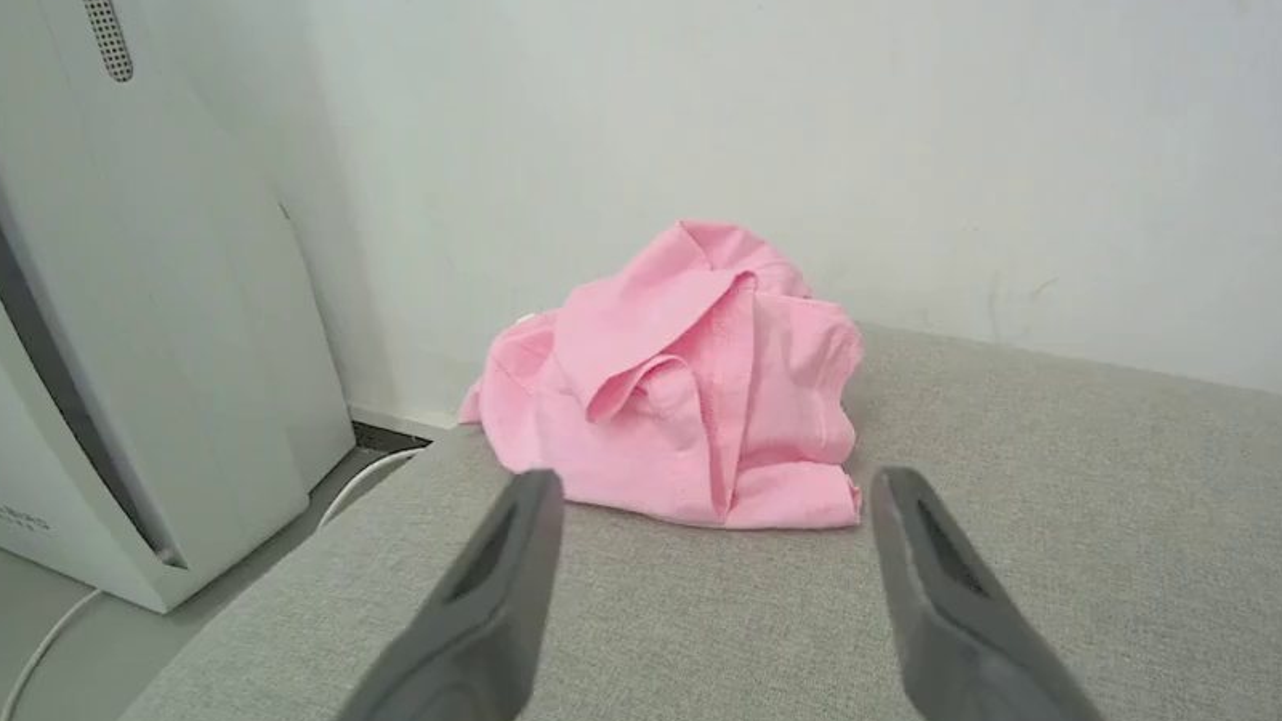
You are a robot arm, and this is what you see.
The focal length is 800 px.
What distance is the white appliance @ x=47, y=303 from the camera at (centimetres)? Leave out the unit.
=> 64.5
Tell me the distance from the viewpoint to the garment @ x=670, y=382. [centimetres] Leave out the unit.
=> 34.2
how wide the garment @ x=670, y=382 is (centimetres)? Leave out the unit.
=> 19.8
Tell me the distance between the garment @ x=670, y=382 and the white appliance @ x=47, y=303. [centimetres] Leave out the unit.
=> 62.8
